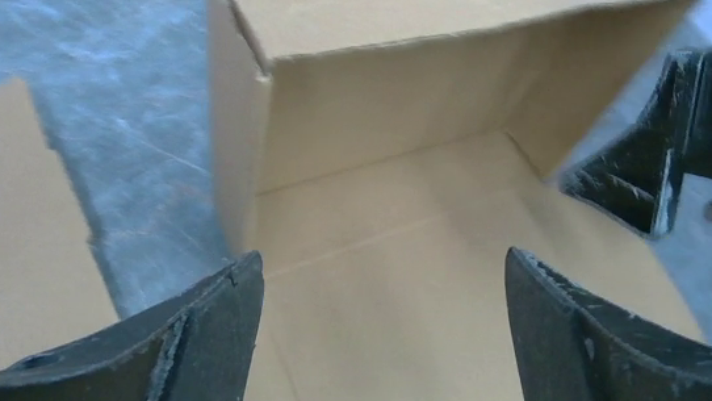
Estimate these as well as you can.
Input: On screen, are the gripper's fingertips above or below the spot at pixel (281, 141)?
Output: below
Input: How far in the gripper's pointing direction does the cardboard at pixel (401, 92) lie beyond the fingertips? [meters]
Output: 0.180
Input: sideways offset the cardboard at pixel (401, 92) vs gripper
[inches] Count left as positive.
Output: -0.4
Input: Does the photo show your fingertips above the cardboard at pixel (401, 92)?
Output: no
